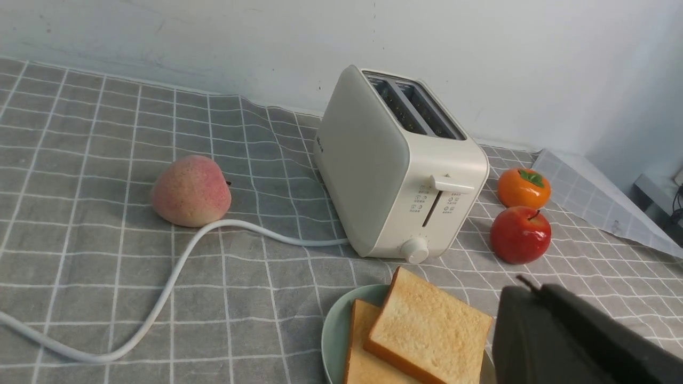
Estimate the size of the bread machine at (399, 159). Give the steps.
True size ~ 22.9 cm
Edge pixels: (360, 255), (430, 87)
Size in pixels = sqrt((430 - 360)**2 + (255 - 87)**2) = 182 px
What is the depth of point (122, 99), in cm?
63.8
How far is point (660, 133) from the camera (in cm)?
110.1
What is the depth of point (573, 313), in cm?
9.9
